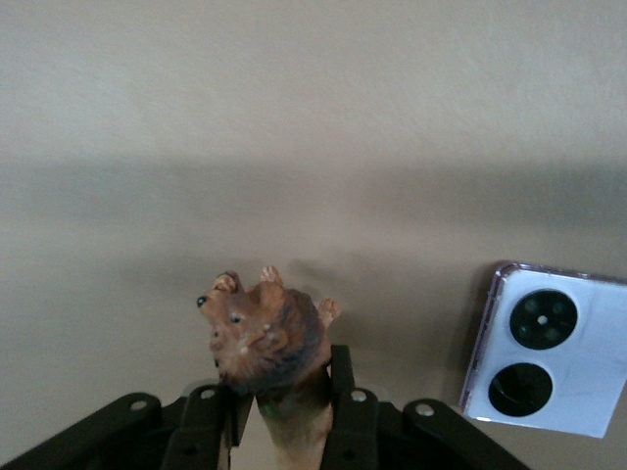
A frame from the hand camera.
Question: What depth does the camera see the surface at (x=81, y=191) at? Round it.
Answer: Its depth is about 0.19 m.

Question: How far does the camera sit from the surface at (x=349, y=258)? Round it.
Answer: 0.19 m from the camera.

Question: Work out how far the surface at (x=284, y=217) is from the camera's viewpoint. Round it.
Answer: 0.19 m from the camera.

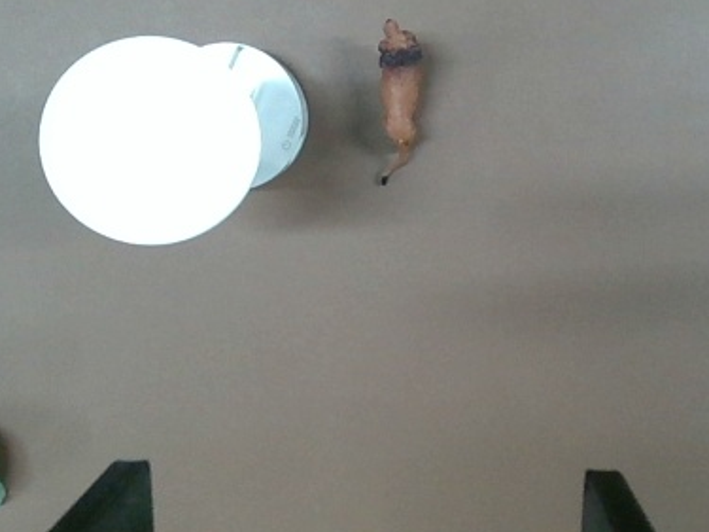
Question: What depth does the camera see the surface at (x=658, y=31) at? Round it.
Answer: Its depth is about 0.59 m.

Question: How far does the camera sit from the surface at (x=660, y=16)? Round it.
Answer: 0.59 m from the camera.

Question: Work out how far the surface at (x=664, y=21) is from the camera's viewpoint. Round it.
Answer: 0.59 m from the camera.

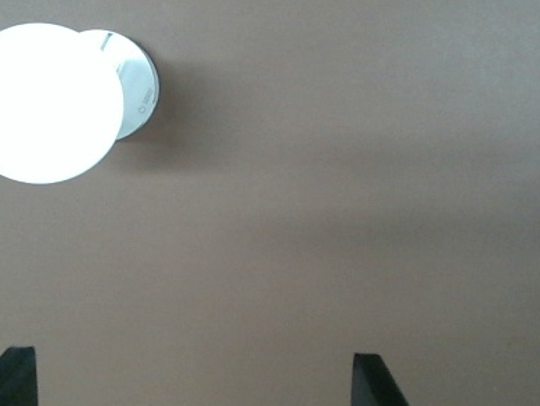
Question: What depth does the camera see the surface at (x=172, y=6) at? Round it.
Answer: Its depth is about 0.57 m.

Question: How far does the camera sit from the surface at (x=182, y=336)? Round it.
Answer: 0.65 m from the camera.

Question: Work out how far the surface at (x=418, y=318) is from the camera's viewpoint. Round it.
Answer: 0.67 m from the camera.

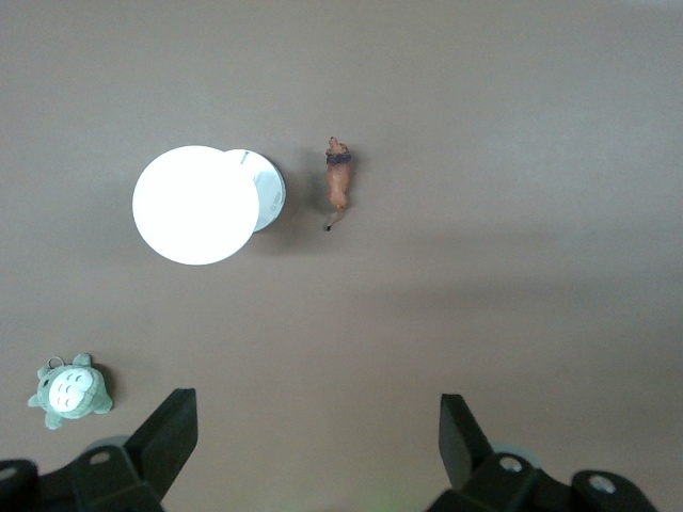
Question: What depth does the camera see the surface at (x=92, y=366) at? Round it.
Answer: Its depth is about 0.65 m.

Question: How far does the camera sit from the surface at (x=189, y=37)? Round it.
Answer: 0.58 m from the camera.

Question: Work out how far the surface at (x=442, y=482) is from the camera's viewpoint. Round it.
Answer: 0.70 m from the camera.

